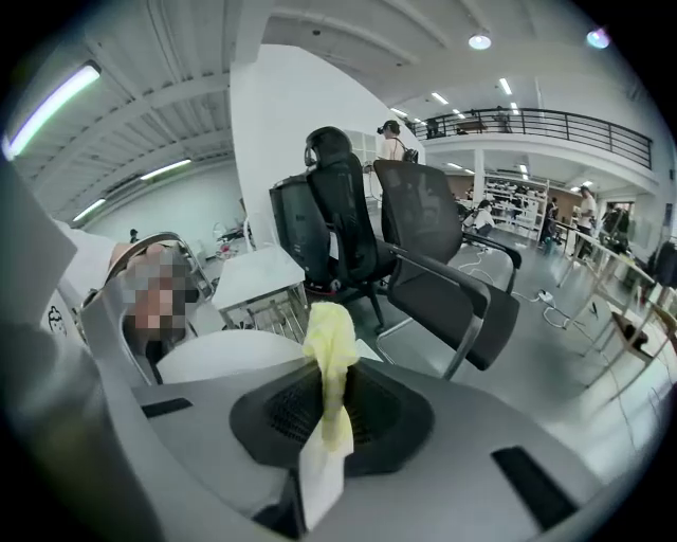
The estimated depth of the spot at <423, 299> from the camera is 579 millimetres.
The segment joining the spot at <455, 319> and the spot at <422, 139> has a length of 6044 millimetres.
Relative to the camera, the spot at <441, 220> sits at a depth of 636 millimetres.
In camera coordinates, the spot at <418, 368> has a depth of 809 millimetres.
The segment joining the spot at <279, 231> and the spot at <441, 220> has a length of 1326 millimetres.
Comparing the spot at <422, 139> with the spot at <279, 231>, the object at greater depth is the spot at <422, 139>.
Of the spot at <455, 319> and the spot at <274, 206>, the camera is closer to the spot at <455, 319>.
